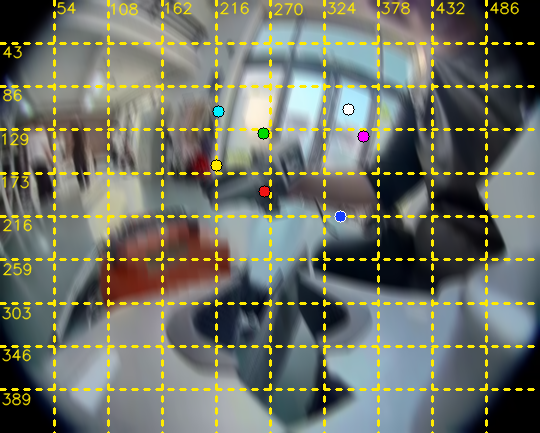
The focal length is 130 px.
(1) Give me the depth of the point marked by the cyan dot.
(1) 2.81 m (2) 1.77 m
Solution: 2
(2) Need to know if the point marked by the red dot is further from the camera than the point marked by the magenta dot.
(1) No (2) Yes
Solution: 1
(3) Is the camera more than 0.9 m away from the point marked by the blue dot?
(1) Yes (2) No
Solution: 1
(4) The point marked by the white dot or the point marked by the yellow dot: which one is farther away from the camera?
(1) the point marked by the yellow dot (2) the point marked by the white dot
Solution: 1
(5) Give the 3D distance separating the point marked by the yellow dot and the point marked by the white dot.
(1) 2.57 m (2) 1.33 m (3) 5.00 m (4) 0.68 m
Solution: 1
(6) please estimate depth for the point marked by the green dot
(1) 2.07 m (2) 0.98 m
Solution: 1
